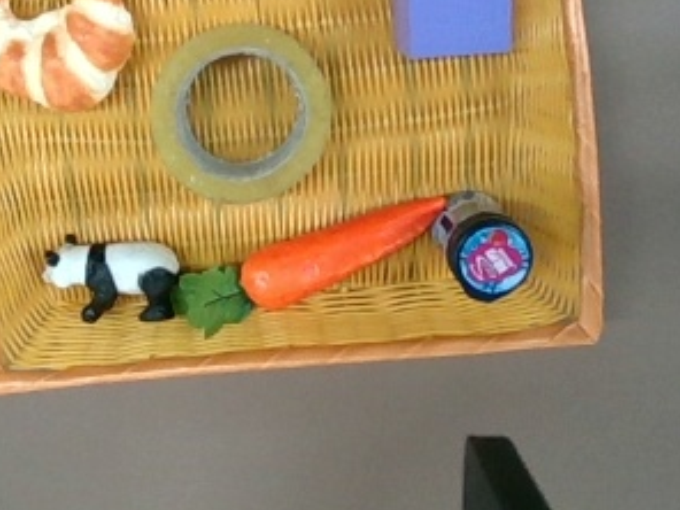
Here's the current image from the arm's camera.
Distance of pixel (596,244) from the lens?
The estimated depth of pixel (596,244) from the camera is 55.9 centimeters.
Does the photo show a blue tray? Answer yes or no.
No
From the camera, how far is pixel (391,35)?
The camera depth at pixel (391,35) is 57.9 centimeters.
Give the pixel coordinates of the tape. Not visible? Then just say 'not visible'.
(244,111)
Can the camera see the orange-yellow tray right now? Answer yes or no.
Yes
